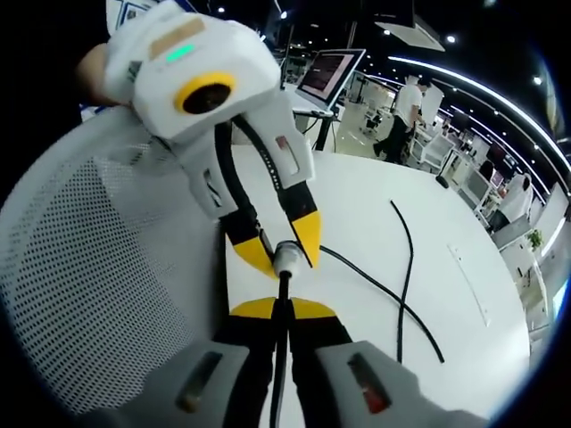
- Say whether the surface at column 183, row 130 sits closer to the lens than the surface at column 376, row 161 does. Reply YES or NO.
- YES
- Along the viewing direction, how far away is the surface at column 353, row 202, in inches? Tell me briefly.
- 17.1 inches, roughly.
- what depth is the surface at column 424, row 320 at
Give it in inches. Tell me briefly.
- Depth: 8.9 inches.
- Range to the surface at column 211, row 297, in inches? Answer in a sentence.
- It's about 9.0 inches away.
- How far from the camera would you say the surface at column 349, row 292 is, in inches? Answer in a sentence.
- The depth is 10.3 inches.
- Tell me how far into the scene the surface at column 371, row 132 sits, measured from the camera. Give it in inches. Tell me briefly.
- About 151.6 inches from the camera.
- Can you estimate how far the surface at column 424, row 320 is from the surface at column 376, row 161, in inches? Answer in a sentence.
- I'd say 24.5 inches.
